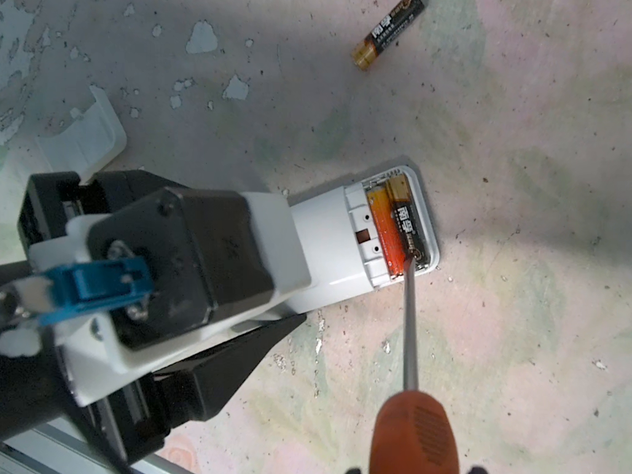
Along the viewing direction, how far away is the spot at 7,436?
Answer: That's 16.1 cm.
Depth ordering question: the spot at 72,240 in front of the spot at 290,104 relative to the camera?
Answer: Yes
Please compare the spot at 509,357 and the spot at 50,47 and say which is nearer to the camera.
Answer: The spot at 509,357 is in front.
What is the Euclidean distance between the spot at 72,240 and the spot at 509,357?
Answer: Close to 18.6 cm.
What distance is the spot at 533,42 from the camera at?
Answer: The camera is 18.7 cm from the spot at 533,42.
